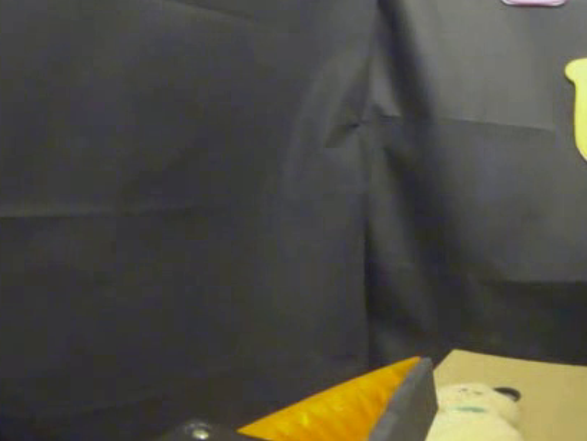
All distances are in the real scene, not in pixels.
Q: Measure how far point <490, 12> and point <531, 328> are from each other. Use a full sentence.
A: The real-world distance between point <490, 12> and point <531, 328> is approximately 29.7 cm.
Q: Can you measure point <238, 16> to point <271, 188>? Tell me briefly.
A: From point <238, 16> to point <271, 188> it is 12.8 cm.
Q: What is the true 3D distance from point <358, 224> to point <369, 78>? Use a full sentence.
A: In the real scene, point <358, 224> and point <369, 78> are separated by 12.8 cm, point to point.
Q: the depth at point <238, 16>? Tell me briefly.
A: The photo places point <238, 16> at a depth of 27.7 cm.
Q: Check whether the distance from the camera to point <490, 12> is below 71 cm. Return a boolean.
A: true
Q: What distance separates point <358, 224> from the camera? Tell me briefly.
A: Point <358, 224> lies at roughly 34.5 cm from the camera.
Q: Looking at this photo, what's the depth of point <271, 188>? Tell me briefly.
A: The depth of point <271, 188> is 31.6 cm.
